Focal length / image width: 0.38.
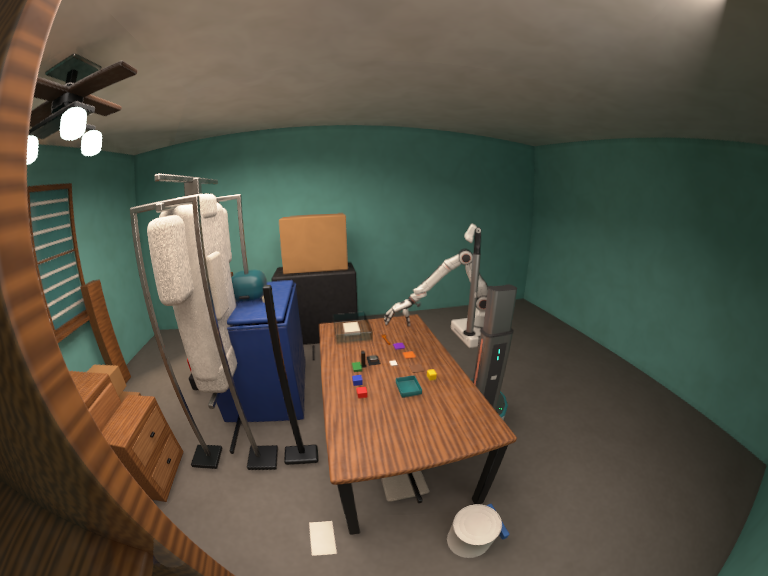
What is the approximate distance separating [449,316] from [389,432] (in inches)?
129.99

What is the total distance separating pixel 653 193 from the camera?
226.1 cm

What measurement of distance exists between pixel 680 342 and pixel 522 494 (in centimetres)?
263.0

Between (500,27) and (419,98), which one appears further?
(419,98)

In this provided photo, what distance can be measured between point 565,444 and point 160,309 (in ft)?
18.492

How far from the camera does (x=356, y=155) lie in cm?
378.7

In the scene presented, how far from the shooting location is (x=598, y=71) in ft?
3.969

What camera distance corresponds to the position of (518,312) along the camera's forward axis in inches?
179.81

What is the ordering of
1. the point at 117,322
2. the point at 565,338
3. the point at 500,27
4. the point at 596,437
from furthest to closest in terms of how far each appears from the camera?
the point at 565,338, the point at 117,322, the point at 596,437, the point at 500,27

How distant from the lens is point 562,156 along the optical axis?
369.0 centimetres

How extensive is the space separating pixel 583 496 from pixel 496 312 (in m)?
1.580

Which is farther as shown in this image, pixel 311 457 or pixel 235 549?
pixel 311 457

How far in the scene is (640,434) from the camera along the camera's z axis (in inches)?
66.87

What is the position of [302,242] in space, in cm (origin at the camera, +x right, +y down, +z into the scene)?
(-96.6, -53.9, 330.9)

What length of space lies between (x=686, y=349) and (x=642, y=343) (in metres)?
0.684

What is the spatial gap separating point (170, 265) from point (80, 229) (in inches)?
101.54

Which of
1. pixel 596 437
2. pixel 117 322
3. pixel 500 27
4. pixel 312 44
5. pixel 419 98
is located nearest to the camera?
pixel 500 27

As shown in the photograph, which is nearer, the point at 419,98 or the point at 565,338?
the point at 419,98

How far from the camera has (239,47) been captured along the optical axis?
1.186m

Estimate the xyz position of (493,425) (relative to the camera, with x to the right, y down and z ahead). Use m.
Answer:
(0.592, 0.743, 1.365)

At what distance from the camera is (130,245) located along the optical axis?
3.099 meters

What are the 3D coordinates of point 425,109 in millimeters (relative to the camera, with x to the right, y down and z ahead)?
(479, -2060, 2879)

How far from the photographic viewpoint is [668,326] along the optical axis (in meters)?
2.216
